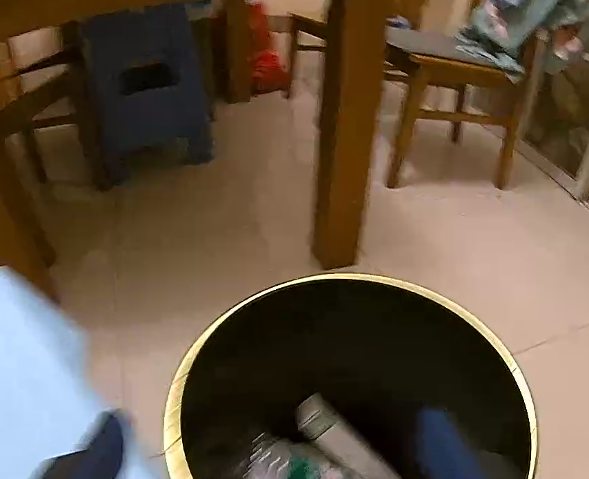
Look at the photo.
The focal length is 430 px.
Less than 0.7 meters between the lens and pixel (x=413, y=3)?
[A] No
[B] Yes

A

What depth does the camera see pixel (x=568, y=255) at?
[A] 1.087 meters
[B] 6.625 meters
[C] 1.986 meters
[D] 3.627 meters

A

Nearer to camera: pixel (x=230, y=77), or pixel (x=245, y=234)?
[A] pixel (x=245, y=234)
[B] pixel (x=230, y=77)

A

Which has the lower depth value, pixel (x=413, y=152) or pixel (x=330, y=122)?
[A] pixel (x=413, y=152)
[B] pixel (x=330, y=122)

B

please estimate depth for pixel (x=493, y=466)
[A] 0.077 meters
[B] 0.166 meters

A

